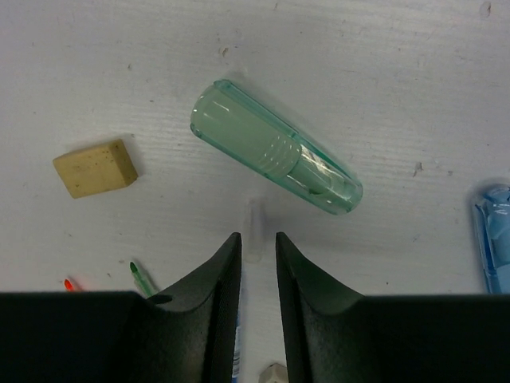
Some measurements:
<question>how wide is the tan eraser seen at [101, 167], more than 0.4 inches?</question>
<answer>Yes.</answer>
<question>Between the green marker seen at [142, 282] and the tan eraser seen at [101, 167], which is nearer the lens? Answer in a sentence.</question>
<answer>Between the green marker seen at [142, 282] and the tan eraser seen at [101, 167], the nearer to the camera turns out to be the tan eraser.</answer>
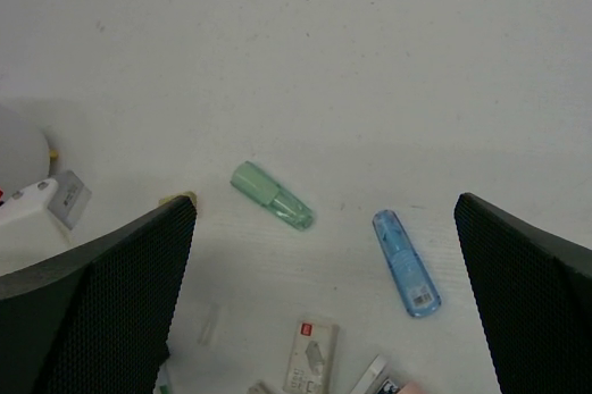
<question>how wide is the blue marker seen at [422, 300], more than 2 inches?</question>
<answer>No.</answer>
